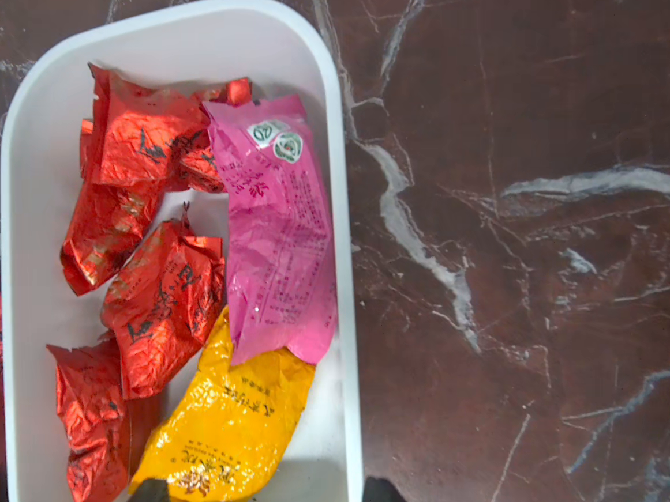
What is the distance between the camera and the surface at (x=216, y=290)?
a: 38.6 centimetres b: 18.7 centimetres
b

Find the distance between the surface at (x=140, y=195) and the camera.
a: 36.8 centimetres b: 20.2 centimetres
b

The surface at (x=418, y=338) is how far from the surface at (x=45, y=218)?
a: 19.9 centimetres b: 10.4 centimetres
a

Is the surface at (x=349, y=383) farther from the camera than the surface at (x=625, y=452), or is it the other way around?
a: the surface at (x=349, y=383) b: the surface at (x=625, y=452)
b

